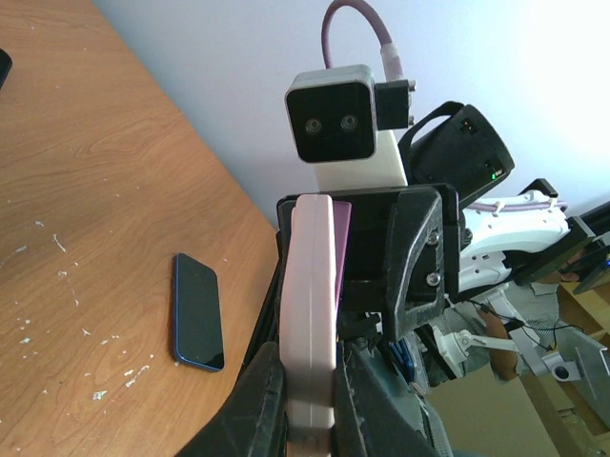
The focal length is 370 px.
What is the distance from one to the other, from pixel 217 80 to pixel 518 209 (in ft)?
1.89

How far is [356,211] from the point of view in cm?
19.6

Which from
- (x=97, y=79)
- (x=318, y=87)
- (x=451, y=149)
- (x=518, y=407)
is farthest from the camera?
(x=518, y=407)

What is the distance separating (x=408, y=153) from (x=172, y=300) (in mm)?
310

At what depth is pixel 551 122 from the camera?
26.74 inches

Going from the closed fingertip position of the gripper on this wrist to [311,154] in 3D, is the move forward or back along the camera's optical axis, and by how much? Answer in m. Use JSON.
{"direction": "forward", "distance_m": 0.099}

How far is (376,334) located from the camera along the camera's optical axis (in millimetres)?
503

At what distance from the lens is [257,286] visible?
0.61 metres

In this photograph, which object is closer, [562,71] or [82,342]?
[82,342]

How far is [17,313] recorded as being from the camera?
0.29 m

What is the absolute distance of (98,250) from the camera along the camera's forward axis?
38.1 cm

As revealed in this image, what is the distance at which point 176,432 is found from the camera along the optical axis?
344mm

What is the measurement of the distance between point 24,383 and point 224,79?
1.993ft

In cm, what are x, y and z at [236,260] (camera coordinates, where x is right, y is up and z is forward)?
(-10.4, -4.9, 59.8)

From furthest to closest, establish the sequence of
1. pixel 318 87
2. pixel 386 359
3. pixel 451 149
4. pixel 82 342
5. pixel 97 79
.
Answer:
pixel 386 359
pixel 97 79
pixel 82 342
pixel 451 149
pixel 318 87

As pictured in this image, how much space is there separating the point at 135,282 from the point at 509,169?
367 millimetres

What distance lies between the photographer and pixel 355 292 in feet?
0.67

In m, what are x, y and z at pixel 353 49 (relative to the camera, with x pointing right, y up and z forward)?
(0.092, 0.326, 0.670)

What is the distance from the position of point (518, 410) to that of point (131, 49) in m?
3.41

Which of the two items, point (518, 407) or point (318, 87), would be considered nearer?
point (318, 87)

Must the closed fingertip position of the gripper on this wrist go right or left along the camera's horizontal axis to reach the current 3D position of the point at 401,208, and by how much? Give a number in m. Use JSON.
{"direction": "right", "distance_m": 0.045}

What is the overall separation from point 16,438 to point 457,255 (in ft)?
1.00

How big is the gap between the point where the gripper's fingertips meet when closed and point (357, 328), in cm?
40.4

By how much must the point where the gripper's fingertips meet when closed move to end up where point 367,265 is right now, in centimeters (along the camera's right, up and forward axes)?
(3.4, 1.5, 10.8)

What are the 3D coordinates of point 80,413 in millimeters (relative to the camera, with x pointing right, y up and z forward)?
(-171, -142, 285)

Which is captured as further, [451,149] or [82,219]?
[82,219]

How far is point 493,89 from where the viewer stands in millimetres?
669
